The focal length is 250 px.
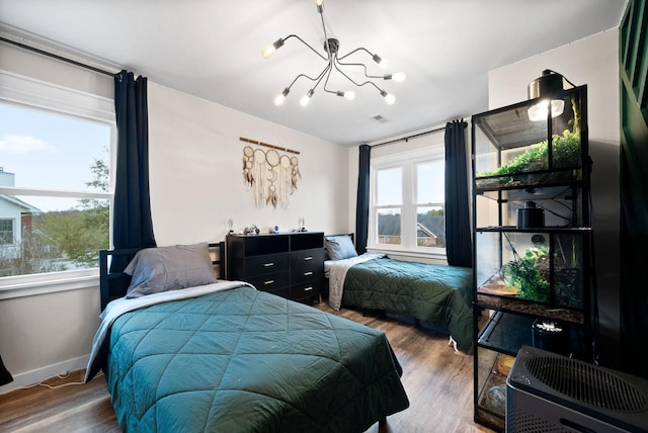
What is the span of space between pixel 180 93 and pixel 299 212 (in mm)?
2079

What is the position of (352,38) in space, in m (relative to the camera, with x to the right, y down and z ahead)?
(0.21, -1.32, 1.88)

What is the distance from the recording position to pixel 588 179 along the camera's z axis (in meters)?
1.34

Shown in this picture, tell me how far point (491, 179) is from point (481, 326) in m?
1.93

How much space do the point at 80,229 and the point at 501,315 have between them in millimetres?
3432

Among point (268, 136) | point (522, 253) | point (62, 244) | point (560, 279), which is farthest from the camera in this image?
point (268, 136)

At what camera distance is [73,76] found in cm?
211

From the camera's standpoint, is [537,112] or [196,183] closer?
[537,112]

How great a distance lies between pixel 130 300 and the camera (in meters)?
1.91

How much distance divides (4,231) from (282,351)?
2319 millimetres

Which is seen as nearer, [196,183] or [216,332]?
[216,332]

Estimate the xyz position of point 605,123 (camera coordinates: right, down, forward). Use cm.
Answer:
(203, -67, 183)

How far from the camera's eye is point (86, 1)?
1.57 m

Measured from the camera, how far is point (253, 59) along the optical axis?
7.00 feet

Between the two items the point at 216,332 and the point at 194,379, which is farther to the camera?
the point at 216,332

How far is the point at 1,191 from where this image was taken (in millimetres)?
1855

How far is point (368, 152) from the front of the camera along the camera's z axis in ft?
14.6

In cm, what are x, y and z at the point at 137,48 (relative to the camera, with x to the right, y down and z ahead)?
(-147, -133, 200)

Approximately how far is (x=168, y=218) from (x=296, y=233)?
1.46 m

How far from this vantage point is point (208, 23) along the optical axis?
5.72 feet

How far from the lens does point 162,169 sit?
2.53 metres

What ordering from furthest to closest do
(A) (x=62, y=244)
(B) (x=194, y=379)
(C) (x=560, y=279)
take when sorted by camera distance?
(A) (x=62, y=244)
(C) (x=560, y=279)
(B) (x=194, y=379)

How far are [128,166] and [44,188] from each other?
0.60 metres
